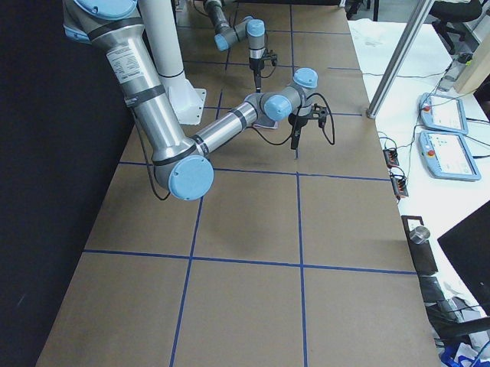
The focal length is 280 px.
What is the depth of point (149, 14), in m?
1.050
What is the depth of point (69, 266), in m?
1.115
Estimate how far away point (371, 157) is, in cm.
129.4
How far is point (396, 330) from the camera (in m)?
0.889
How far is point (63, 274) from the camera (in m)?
1.095
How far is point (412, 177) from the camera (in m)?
1.350
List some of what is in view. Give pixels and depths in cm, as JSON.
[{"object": "silver metal cylinder", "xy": [420, 234], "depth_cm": 109.4}, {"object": "black metal plate", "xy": [424, 261], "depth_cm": 105.5}, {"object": "black office chair", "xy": [445, 15], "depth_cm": 305.6}, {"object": "aluminium frame post", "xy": [402, 54], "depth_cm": 114.2}]
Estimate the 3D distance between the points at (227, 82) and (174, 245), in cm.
98.9
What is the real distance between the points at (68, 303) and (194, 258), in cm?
42.7
